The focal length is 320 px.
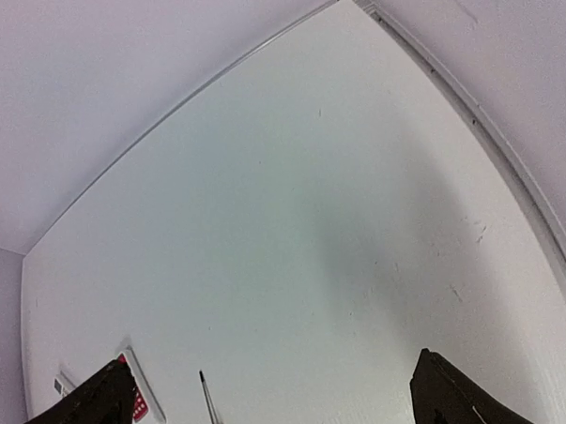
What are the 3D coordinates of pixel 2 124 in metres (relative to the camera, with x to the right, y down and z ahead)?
(-0.542, -0.175, 0.445)

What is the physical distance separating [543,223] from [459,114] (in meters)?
0.145

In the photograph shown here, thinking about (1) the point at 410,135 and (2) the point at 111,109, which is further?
(2) the point at 111,109

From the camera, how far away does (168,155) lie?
52.0 cm

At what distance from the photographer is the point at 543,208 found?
0.231 m

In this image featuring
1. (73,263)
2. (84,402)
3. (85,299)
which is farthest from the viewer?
(73,263)

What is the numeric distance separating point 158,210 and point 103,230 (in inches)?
6.52

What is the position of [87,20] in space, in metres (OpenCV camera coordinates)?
(-0.301, -0.302, 0.378)

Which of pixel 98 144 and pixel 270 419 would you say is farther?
pixel 98 144

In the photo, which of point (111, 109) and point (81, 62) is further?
point (111, 109)

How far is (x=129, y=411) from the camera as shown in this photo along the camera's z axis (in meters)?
0.084

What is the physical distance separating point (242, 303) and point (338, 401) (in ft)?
0.503

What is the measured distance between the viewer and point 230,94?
492 mm

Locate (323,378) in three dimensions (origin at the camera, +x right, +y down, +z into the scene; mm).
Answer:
(41, 163, 287)

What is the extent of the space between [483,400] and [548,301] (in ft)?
0.780

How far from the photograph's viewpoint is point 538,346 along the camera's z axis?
0.203m

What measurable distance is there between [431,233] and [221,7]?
0.460m

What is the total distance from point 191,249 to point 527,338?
1.328 feet

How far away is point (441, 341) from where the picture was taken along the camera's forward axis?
0.249m

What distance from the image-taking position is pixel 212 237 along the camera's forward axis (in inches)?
16.21

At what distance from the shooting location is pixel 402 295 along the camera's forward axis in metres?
0.280

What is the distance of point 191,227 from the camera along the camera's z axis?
43.7 cm

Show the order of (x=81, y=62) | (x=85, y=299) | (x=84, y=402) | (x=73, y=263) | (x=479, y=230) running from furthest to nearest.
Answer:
1. (x=73, y=263)
2. (x=85, y=299)
3. (x=81, y=62)
4. (x=479, y=230)
5. (x=84, y=402)
